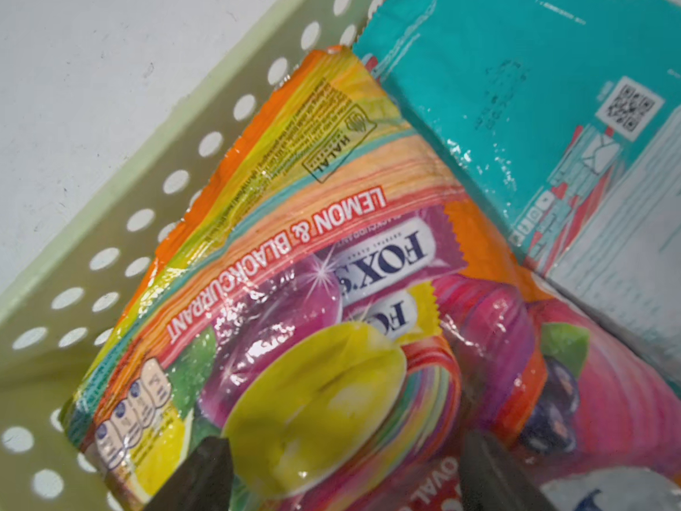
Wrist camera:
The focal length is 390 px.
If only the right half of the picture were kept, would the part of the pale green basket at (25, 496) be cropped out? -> yes
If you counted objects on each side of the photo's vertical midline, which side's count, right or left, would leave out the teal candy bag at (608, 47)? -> left
